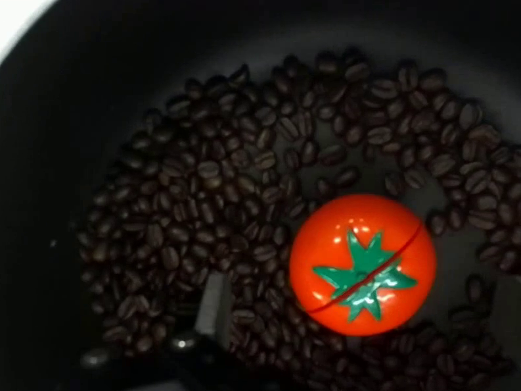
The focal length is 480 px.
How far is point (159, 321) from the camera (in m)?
0.24
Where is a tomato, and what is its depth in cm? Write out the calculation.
Pixel: (364, 254)
Edges: (290, 265), (435, 265)
Size in the image = 435 - 290 = 145 px
Real size ≈ 6.0 cm
Depth = focal length × real size / size in the image = 480 × 6.0 / 145 = 19.9 cm
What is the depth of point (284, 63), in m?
0.21
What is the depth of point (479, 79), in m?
0.20
